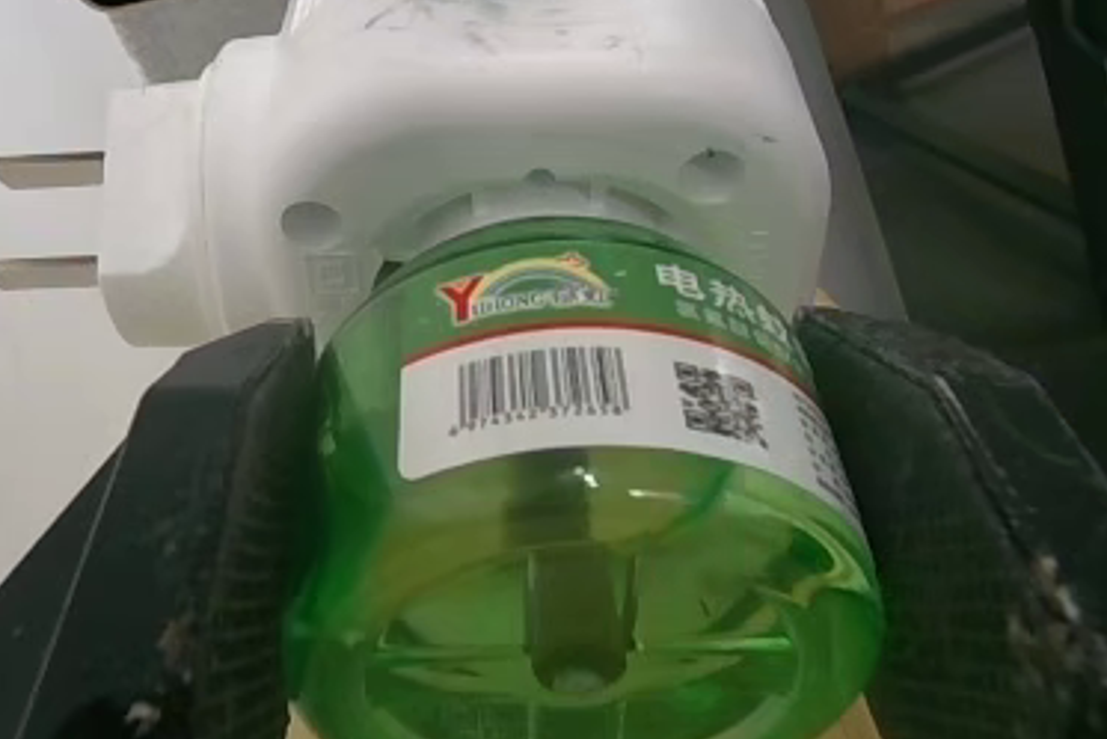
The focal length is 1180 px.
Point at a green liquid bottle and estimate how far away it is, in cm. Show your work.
Location: (589, 592)
Opposite edges: (324, 514), (853, 514)
Apparent span = 853 - 324 = 529 px
Physical span: about 3.4 cm
Depth = focal length * physical span / apparent span = 1180 * 3.4 / 529 = 7.6 cm
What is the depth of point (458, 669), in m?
0.08
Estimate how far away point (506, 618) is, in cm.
7.5
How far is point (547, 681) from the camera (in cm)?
7.9
